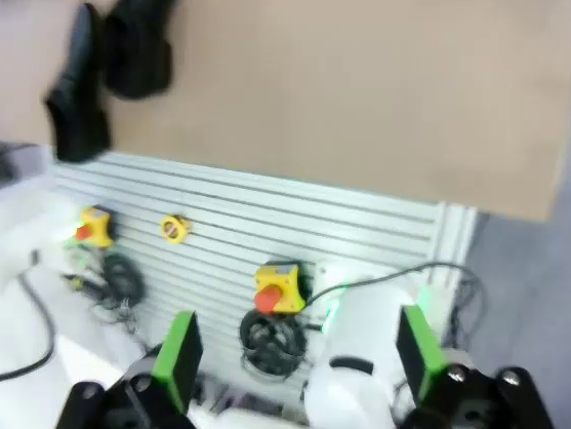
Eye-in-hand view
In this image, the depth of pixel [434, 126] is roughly 38.0 centimetres.
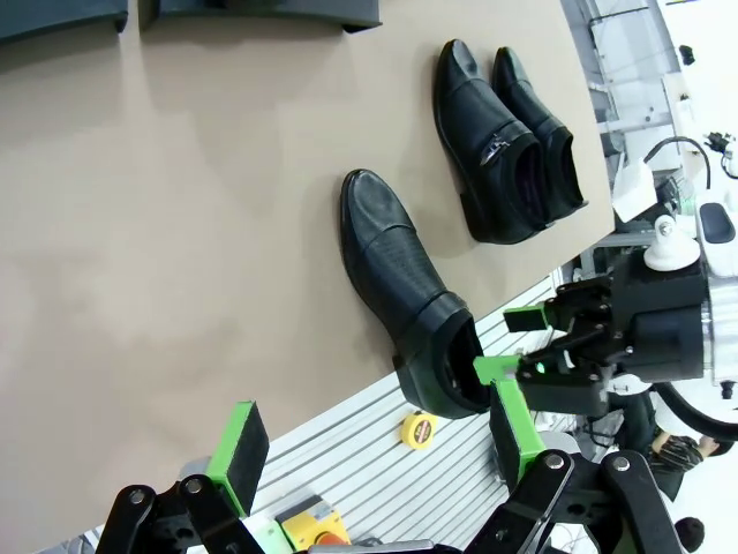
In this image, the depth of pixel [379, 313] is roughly 40.5 centimetres.
